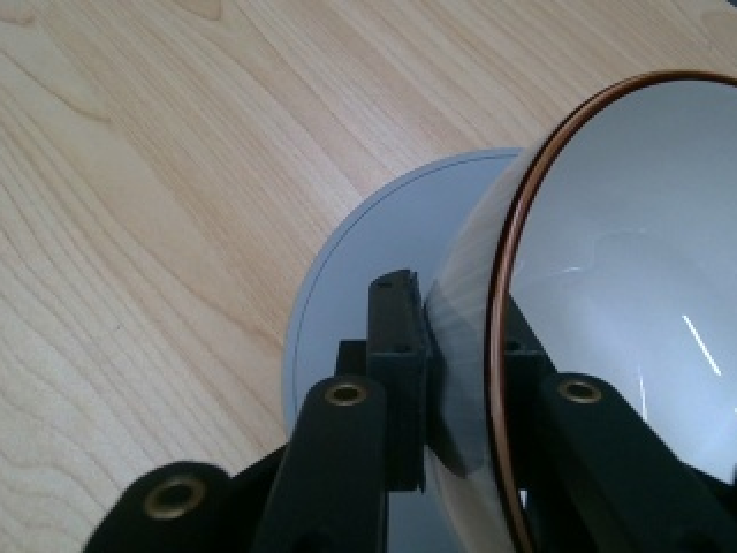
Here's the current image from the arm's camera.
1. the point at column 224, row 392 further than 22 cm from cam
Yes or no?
no
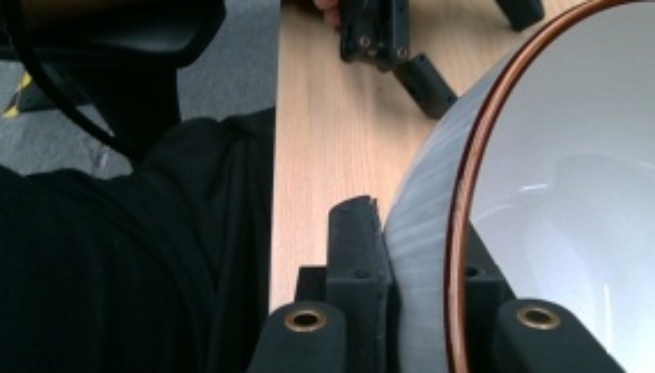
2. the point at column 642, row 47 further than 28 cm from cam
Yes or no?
no
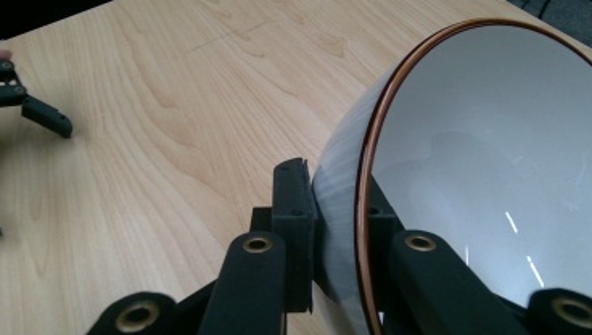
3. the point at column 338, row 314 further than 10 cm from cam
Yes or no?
no
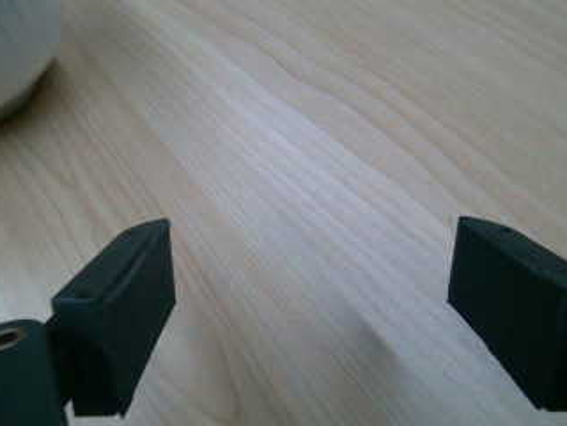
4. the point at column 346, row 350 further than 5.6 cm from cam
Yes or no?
yes
